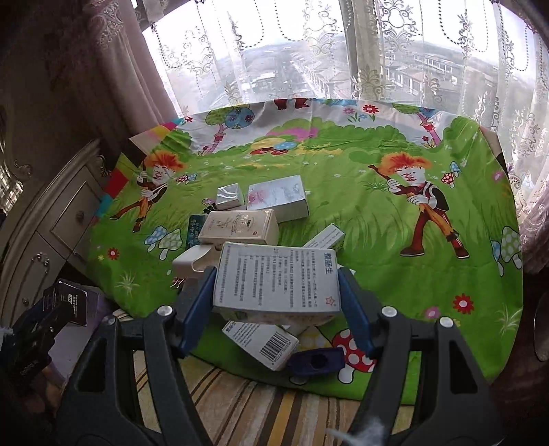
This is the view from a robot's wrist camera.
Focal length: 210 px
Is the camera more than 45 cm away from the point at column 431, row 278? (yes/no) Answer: No
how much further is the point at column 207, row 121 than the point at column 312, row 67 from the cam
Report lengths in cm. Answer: Close to 11.5 cm.
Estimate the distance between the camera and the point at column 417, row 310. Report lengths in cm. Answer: Looks like 18.6 cm.
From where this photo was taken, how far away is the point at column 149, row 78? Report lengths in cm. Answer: Close to 47.8 cm.
